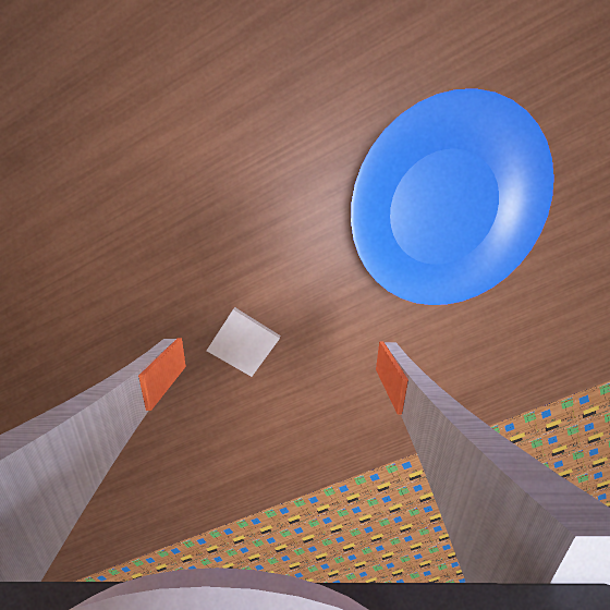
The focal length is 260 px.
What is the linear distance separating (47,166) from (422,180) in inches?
12.60

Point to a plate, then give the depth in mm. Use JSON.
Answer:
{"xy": [452, 196], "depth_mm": 226}

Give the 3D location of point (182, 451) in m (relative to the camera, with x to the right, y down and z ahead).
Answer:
(-0.149, 0.178, 0.312)

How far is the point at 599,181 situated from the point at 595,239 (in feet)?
0.169

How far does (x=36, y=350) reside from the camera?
26.9cm

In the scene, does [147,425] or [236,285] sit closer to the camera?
[236,285]

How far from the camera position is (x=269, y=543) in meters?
1.365

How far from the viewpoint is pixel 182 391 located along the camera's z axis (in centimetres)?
28.7

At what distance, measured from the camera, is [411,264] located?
0.791 feet

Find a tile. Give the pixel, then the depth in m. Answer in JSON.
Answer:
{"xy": [243, 342], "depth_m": 0.262}

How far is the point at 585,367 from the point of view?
0.286 m

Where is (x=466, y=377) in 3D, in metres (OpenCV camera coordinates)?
(0.181, 0.081, 0.287)

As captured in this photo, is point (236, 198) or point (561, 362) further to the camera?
point (561, 362)

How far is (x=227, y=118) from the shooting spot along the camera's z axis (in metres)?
0.210

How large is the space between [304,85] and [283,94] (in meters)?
0.018

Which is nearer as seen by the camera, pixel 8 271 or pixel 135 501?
pixel 8 271

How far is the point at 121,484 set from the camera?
0.327 metres

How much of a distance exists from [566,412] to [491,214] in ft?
4.777

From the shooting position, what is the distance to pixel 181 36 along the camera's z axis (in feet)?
0.634
